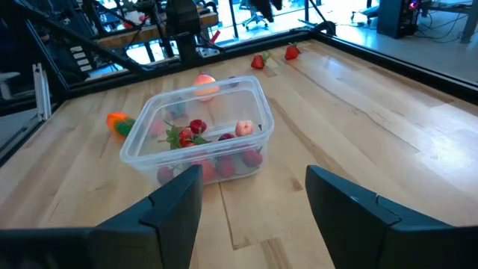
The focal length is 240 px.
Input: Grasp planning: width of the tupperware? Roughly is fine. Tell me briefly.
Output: 16 centimetres wide.
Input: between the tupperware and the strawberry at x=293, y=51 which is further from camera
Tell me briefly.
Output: The farther one is the strawberry.
